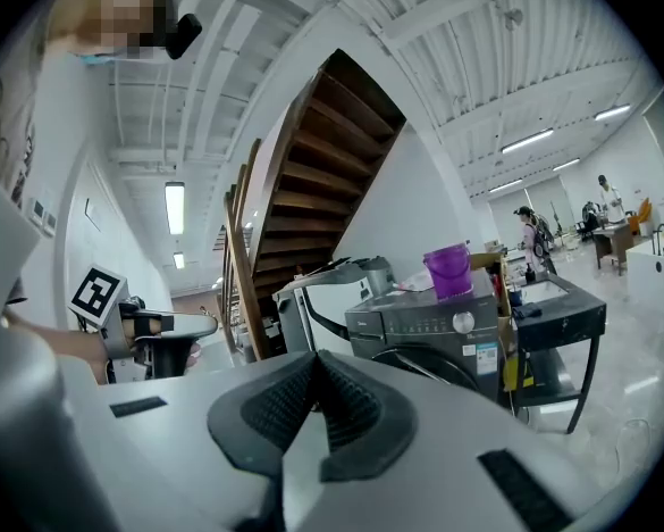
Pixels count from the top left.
Need the closer of the spot at pixel <442, 372> and the spot at pixel <373, 117> to the camera.
spot at pixel <442, 372>

Using depth, how far is the spot at pixel <366, 285> from the spot at pixel <259, 173> in metres? Round it.
1.4

Give a pixel on a round knob, and its distance along the optical axis in metres.
<464, 322>, 0.4 metres

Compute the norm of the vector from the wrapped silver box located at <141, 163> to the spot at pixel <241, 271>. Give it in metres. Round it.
Wrapped silver box not found

